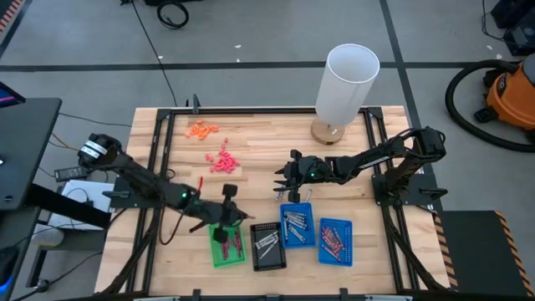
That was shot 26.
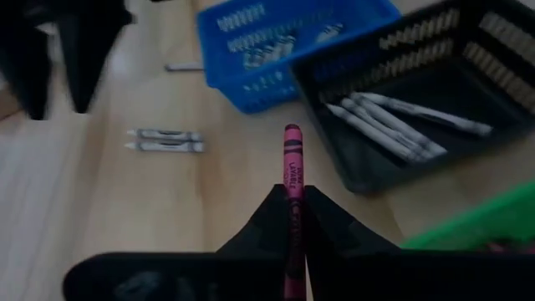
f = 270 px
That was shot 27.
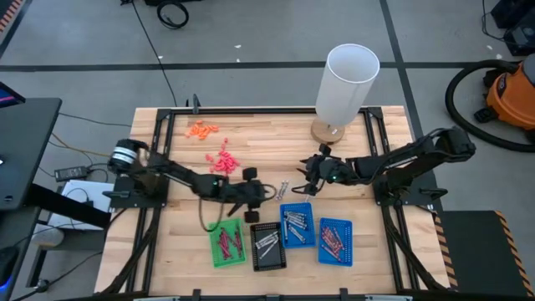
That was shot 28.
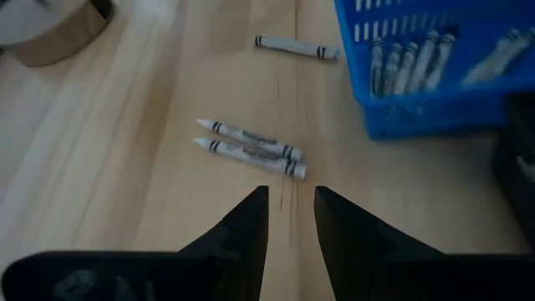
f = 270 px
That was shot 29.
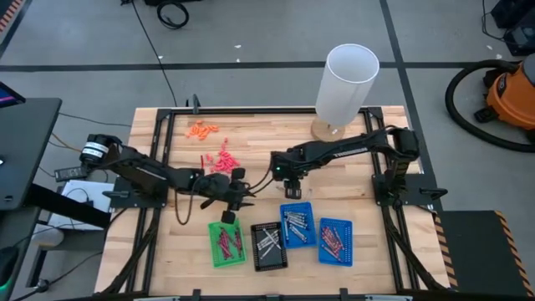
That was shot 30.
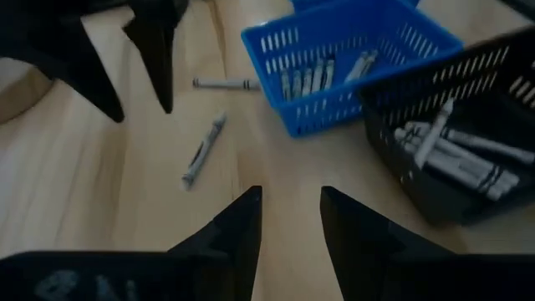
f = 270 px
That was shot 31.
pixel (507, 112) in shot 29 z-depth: 12.1 cm
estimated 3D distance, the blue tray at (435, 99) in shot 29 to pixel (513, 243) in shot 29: 8.6 cm
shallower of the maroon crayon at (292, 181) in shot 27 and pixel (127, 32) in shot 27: the maroon crayon at (292, 181) in shot 27
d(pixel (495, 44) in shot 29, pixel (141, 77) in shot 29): 29.7 cm
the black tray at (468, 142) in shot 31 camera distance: 20.9 cm
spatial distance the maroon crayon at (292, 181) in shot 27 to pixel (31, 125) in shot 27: 40.6 cm
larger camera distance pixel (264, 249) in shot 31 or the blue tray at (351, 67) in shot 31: the blue tray at (351, 67) in shot 31
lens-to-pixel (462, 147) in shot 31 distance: 21.3 cm
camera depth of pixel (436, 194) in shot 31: 15.3 cm
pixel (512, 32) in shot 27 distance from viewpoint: 18.0 cm
